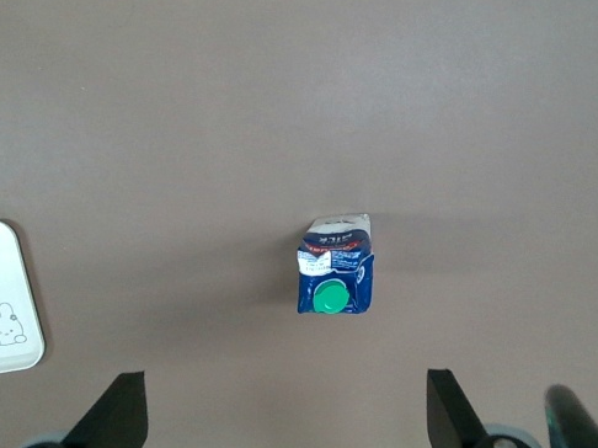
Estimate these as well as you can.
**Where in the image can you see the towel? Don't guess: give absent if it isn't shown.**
absent

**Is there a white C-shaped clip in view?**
Nope

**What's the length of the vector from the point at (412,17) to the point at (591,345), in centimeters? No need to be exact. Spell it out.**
Fifty centimetres

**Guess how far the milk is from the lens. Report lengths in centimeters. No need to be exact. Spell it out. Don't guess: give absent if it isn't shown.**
Forty-five centimetres

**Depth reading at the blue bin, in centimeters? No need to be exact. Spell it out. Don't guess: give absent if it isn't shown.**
absent

